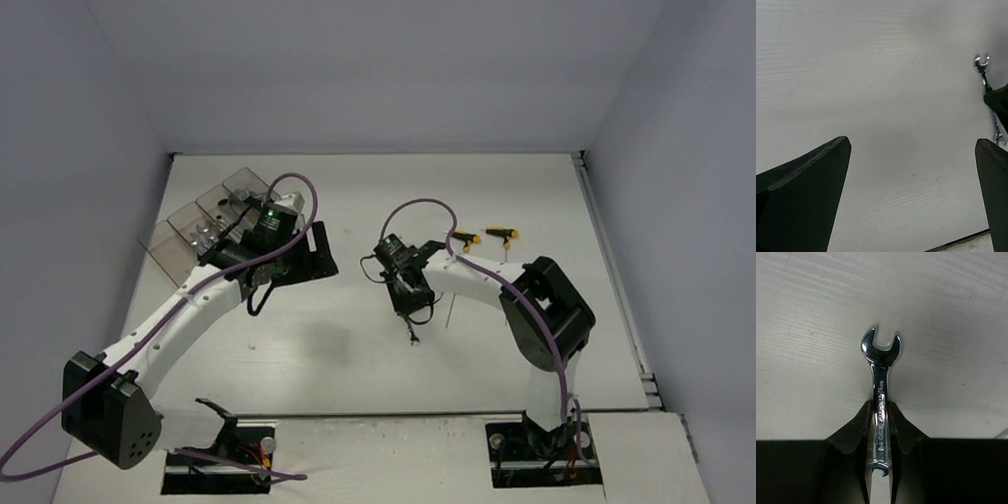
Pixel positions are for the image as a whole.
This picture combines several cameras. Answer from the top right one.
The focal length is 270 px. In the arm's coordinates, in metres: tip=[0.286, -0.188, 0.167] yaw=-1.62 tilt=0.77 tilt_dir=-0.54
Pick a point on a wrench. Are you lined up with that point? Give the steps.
Wrench: at (986, 78)
Where the gripper would land, going straight down: (859, 100)
Gap right in the image ≈ 0.161 m
Gap up in the image ≈ 0.017 m
Image right, in the arm's axes = (cos(yaw), sin(yaw)) = (cos(-1.62), sin(-1.62)) = (-0.049, -0.999)
Image up, in the arm's axes = (-sin(yaw), cos(yaw)) = (0.999, -0.049)
Move = gap right * image right + gap up * image up = 0.161 * (-0.049, -0.999) + 0.017 * (0.999, -0.049) = (0.009, -0.162) m
Goal = tip + move = (0.286, -0.188) + (0.009, -0.162) = (0.295, -0.350) m
Distance to move = sqrt(0.009^2 + (-0.162)^2) = 0.162 m
Lined up (within 0.02 m)? 0.162 >= 0.02, so no
